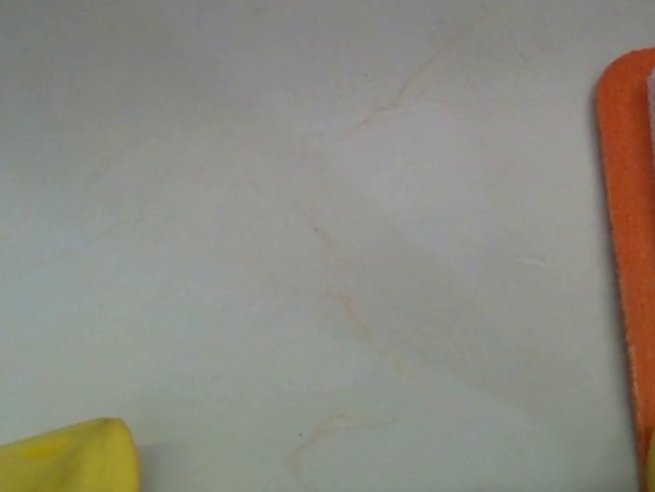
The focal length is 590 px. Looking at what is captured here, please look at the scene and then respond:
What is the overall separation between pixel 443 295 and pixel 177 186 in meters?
0.051

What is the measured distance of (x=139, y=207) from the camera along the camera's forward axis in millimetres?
108

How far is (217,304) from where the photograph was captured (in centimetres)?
10.5

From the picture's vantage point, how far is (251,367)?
0.104 meters

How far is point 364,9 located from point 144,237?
0.185ft

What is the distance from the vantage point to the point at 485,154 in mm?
99

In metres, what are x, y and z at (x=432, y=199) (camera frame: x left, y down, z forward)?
(-0.018, -0.008, 0.100)

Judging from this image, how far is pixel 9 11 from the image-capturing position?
0.113 m

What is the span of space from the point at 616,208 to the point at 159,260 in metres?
0.079

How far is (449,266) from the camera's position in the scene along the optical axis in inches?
3.91

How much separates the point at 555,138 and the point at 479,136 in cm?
1.3

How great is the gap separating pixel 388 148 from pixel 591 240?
38 mm

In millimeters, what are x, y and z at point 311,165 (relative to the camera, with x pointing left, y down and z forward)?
(3, -14, 104)

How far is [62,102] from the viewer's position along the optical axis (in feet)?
0.364

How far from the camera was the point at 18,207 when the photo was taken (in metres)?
0.111

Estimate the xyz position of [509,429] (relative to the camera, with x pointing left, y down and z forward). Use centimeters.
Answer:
(-3.0, 3.1, 9.7)

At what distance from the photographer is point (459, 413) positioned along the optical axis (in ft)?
0.322

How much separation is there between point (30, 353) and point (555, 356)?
0.092m
